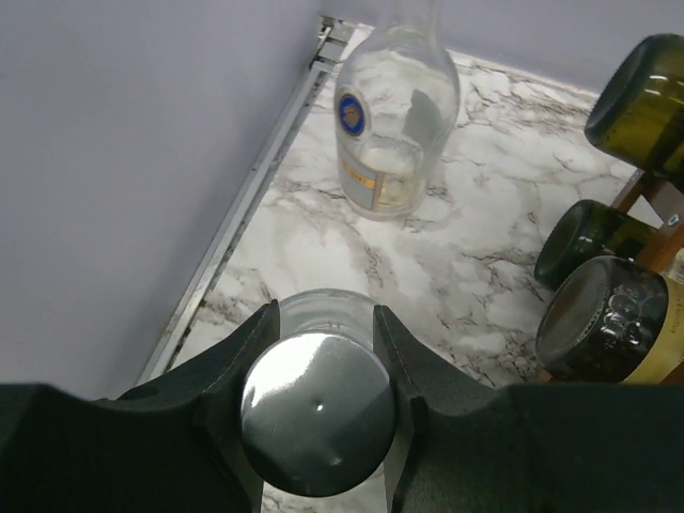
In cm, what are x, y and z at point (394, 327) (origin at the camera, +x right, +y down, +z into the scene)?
(1.4, 1.9, 11.9)

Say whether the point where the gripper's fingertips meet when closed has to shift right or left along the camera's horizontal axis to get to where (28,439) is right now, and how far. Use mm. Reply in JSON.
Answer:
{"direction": "left", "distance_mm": 21}

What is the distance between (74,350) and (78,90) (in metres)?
0.173

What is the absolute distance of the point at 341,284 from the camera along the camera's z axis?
1.274ft

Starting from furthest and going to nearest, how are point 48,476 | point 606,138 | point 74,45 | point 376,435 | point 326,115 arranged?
point 326,115 → point 606,138 → point 74,45 → point 376,435 → point 48,476

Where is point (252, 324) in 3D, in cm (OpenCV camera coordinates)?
(-2.7, 1.8, 12.2)

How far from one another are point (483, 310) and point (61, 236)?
1.076ft

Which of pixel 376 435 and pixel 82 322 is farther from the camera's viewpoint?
pixel 82 322

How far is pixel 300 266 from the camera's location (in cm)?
39.4

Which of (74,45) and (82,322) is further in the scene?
(82,322)

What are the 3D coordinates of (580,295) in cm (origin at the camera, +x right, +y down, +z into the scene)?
(12.6, 1.8, 22.3)

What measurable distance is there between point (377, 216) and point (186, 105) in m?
0.185

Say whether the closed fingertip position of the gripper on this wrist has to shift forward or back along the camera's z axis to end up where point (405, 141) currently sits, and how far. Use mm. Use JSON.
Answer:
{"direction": "forward", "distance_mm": 131}

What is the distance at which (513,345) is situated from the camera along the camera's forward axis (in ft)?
1.216

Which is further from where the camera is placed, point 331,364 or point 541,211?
point 541,211

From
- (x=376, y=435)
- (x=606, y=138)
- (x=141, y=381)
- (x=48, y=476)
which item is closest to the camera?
(x=48, y=476)

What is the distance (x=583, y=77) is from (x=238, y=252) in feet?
1.335

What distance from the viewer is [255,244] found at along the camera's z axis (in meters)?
0.401

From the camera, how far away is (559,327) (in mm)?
228

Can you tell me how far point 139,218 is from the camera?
305 millimetres

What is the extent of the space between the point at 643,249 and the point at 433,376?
24.2cm

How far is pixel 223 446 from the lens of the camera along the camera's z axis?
0.258 ft

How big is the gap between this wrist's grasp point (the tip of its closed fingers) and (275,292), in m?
0.245

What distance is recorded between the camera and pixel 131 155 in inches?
10.86

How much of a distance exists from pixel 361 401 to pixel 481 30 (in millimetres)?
469

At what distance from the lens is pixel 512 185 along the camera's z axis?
1.368 ft

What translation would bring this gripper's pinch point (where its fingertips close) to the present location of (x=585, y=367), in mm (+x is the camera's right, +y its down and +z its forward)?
(125, 33, 56)
